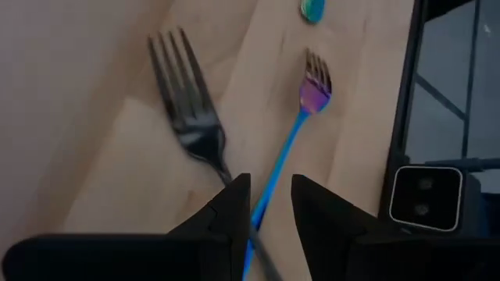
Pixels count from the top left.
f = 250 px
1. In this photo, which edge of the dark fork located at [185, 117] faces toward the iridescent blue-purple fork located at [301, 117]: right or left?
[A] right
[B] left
[A]
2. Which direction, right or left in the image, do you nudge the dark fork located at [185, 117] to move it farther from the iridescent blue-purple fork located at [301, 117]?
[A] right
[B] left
[B]
